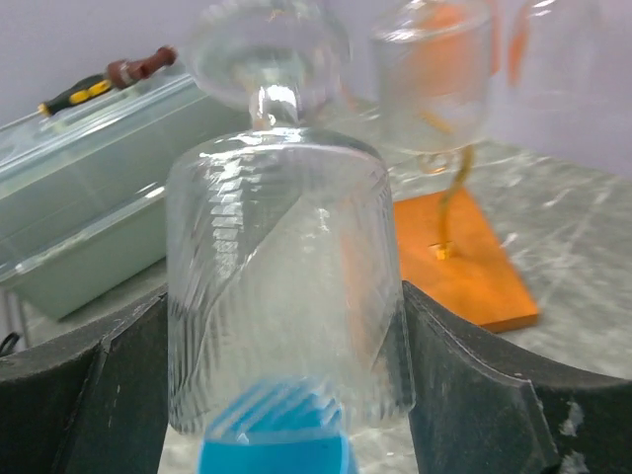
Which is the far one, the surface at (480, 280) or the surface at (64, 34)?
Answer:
The surface at (64, 34)
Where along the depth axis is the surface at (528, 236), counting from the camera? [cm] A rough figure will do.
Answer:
50 cm
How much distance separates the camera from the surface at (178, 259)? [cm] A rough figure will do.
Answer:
12 cm
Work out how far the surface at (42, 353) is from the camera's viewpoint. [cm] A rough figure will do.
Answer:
8 cm
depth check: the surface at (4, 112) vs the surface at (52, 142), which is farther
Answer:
The surface at (4, 112)
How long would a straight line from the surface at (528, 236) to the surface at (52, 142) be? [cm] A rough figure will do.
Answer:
57 cm
